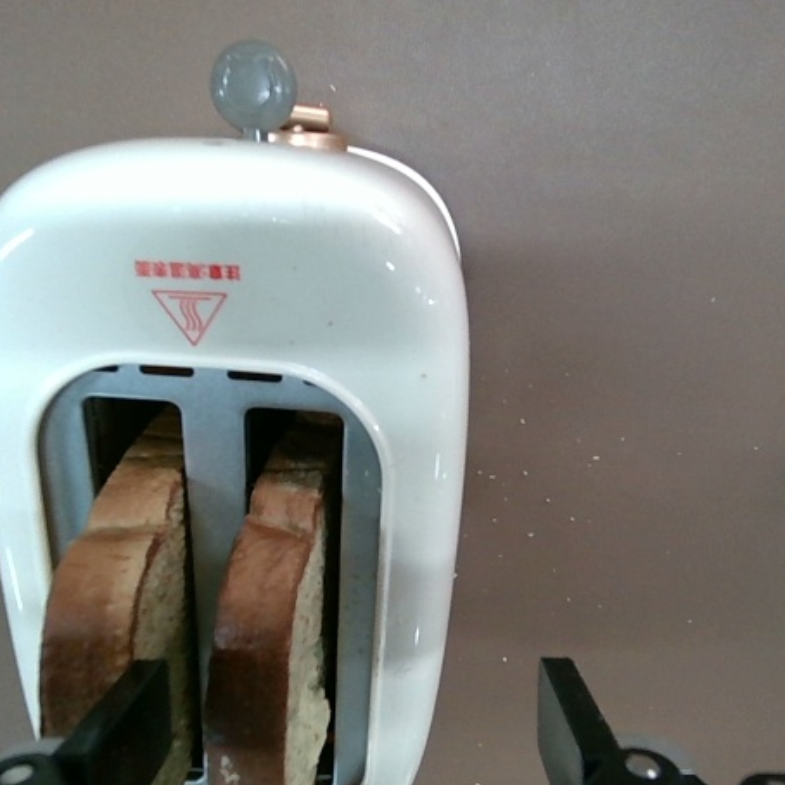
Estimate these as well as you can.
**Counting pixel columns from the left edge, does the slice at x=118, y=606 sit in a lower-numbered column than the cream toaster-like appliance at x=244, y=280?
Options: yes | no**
yes

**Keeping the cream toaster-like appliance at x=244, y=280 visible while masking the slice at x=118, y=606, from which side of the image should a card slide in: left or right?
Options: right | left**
left

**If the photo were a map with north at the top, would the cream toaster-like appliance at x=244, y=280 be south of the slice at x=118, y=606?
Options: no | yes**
no

